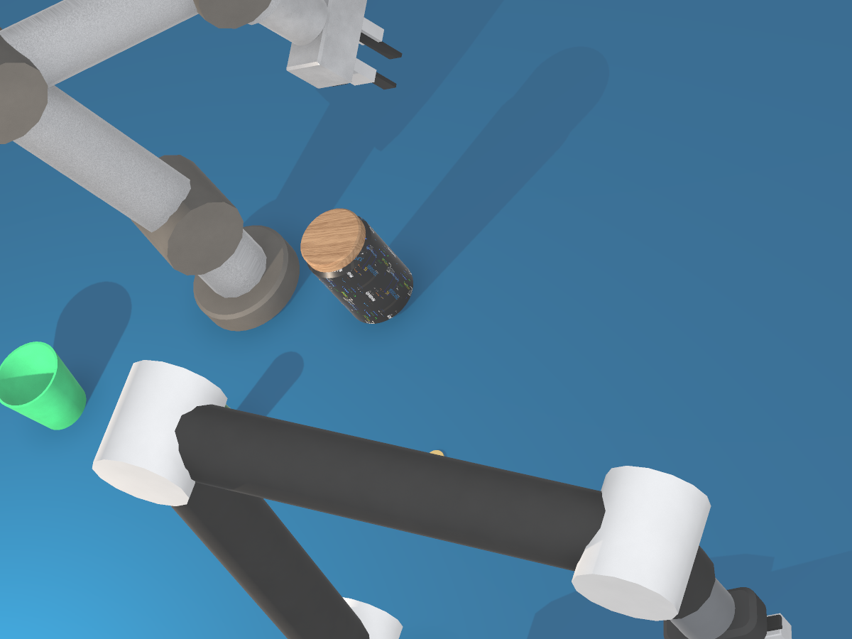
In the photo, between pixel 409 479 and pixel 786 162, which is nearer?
pixel 409 479

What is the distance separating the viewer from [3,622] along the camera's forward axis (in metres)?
2.95

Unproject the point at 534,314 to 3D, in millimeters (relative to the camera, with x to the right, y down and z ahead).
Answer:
(117, -6, 2827)

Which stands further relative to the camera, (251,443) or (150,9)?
(150,9)

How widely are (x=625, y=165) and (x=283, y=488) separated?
922mm

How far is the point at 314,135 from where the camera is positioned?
3.11m

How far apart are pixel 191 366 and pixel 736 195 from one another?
2.187 feet

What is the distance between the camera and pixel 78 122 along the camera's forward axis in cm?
272.5

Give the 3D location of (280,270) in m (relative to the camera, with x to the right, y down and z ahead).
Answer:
(-0.165, -0.055, 2.977)

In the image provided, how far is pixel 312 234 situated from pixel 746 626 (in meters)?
0.93

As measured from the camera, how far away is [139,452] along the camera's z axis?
6.826 ft

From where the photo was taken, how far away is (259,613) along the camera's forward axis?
110.02 inches

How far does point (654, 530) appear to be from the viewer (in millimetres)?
1959

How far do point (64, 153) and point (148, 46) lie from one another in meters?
0.61

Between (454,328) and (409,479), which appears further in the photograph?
(454,328)

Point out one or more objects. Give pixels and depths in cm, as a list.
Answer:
- jar (356, 265): 282.9 cm

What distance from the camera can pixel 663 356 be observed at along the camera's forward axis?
2724 mm

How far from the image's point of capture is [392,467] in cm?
203.7
